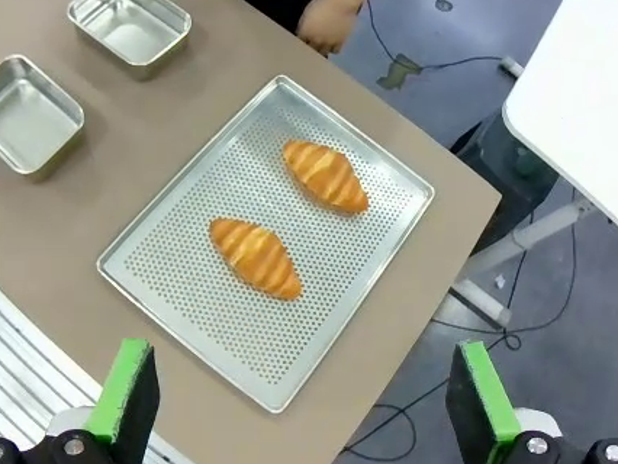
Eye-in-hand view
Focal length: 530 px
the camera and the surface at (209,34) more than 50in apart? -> no
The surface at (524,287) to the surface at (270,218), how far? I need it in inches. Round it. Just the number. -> 53
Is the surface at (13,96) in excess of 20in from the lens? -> yes
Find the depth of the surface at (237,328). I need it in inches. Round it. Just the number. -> 26
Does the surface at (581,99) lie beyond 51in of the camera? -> no
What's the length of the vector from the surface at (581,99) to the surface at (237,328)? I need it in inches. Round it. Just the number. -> 31
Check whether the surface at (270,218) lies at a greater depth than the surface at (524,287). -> no
